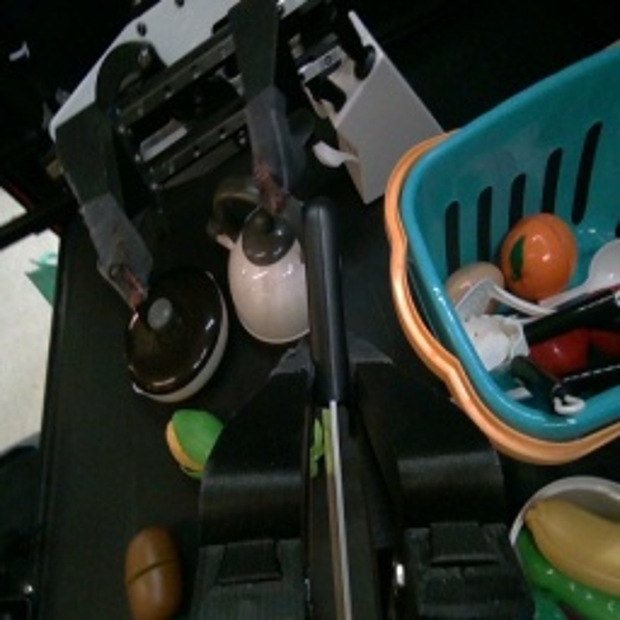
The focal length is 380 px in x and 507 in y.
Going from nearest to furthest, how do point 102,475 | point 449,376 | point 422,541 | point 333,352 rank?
point 422,541 < point 333,352 < point 449,376 < point 102,475

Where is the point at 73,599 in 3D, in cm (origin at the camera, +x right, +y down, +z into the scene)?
(-20.6, 18.9, 32.4)

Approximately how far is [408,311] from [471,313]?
0.096 m

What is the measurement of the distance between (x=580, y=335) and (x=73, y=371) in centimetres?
48.4

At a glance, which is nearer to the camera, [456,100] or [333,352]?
[333,352]

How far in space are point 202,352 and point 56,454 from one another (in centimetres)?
18.9

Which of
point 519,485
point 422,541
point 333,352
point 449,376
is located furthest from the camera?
point 519,485

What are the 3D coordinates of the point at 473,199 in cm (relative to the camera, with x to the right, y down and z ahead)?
(13.2, -6.6, 31.1)

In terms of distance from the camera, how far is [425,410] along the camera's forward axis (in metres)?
0.087

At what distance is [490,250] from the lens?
0.343 metres

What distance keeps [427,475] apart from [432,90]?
0.478 meters

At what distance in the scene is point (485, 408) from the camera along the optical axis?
0.208m

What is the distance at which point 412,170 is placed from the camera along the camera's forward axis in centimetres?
27.4

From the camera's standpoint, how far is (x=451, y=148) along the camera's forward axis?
280 mm

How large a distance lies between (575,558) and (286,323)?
23.9 cm

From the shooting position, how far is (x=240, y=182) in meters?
0.313

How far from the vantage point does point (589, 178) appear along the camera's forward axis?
32.7 cm

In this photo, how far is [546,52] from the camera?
45.6cm

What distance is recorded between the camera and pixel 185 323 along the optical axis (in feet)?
1.146

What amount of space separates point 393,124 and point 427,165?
0.351 ft

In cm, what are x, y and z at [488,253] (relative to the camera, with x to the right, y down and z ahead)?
(15.9, -3.7, 34.4)

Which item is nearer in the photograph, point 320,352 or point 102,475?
point 320,352
